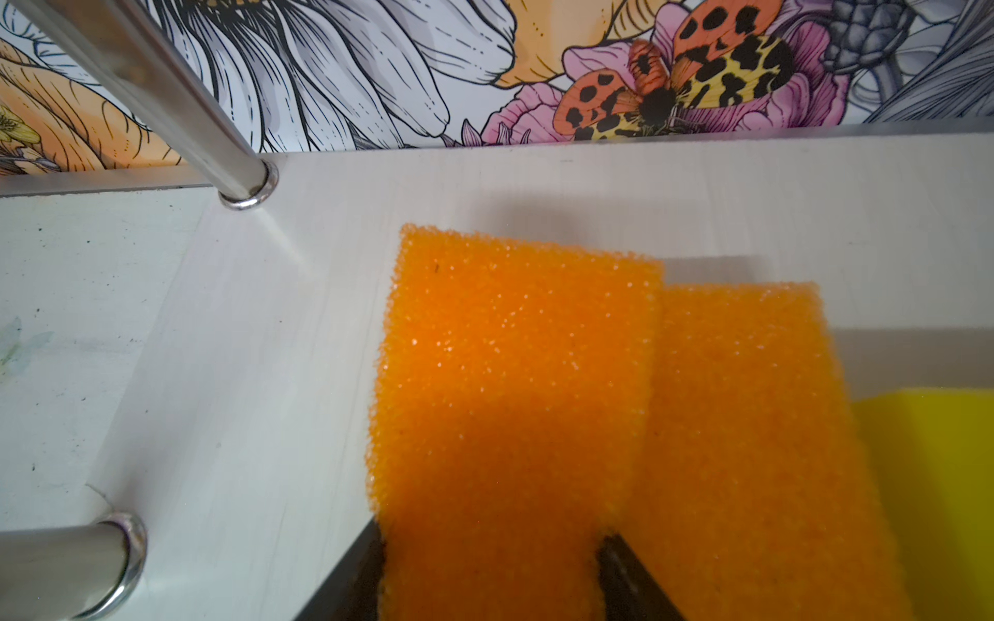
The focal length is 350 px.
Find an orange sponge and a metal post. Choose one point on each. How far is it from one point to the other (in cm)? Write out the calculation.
Orange sponge: pixel (515, 356), depth ≈ 8.6 cm
Metal post: pixel (108, 33), depth ≈ 11.5 cm
Offset across the image ≈ 16.4 cm
Depth offset = 11.5 - 8.6 = 2.9 cm
Total distance = sqrt(offset across the image^2 + depth offset^2) = sqrt(16.4^2 + 2.9^2) = 16.7 cm
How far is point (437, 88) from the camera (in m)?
0.247
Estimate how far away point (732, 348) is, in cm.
10.5
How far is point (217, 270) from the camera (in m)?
0.167
